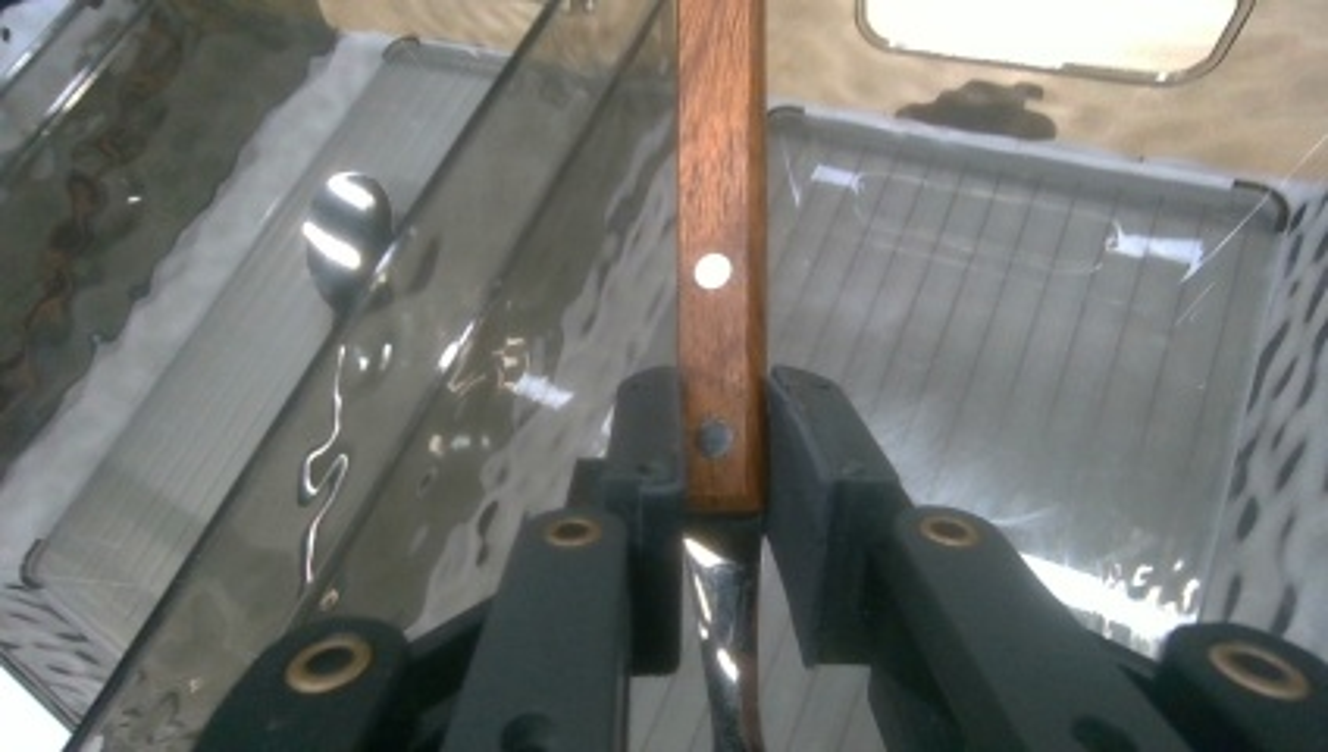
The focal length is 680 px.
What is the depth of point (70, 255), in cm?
22.2
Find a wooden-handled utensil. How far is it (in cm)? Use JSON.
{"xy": [721, 205], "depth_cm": 9.1}
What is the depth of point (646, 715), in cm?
16.7
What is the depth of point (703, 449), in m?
0.087
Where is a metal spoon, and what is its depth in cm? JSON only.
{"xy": [346, 236], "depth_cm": 23.2}
